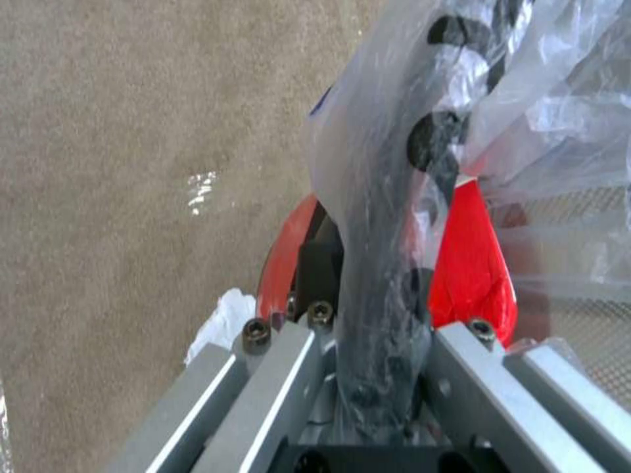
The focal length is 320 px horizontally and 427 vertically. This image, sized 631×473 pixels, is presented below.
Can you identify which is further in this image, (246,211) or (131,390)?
(246,211)

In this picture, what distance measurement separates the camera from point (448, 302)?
186mm

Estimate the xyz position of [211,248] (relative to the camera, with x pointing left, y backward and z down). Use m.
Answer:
(0.140, -0.441, 0.013)

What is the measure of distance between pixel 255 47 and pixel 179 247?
0.883 ft

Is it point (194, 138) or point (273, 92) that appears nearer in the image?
point (194, 138)

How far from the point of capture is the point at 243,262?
45.5 centimetres

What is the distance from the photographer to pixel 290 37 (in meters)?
0.543

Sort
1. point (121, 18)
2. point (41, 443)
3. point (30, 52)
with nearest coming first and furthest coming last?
point (41, 443) → point (30, 52) → point (121, 18)

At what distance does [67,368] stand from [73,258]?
95 millimetres

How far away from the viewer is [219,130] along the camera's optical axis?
18.57 inches

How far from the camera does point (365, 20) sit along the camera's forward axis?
617 mm

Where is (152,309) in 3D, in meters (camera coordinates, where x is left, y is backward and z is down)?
(0.203, -0.403, 0.069)

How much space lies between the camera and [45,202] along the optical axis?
0.378 metres

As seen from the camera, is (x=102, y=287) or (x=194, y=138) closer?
(x=102, y=287)

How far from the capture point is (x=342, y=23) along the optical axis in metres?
0.592

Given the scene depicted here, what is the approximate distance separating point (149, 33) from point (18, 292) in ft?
0.975

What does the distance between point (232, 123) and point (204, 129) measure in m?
0.042

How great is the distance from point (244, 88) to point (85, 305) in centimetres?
30.9

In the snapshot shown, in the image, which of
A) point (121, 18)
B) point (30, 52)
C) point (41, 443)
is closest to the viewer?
point (41, 443)

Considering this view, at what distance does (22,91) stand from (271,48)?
331mm

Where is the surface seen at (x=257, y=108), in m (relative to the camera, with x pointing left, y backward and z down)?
(0.089, -0.500, -0.150)

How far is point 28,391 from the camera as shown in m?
0.346

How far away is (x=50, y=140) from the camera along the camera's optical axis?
390 mm
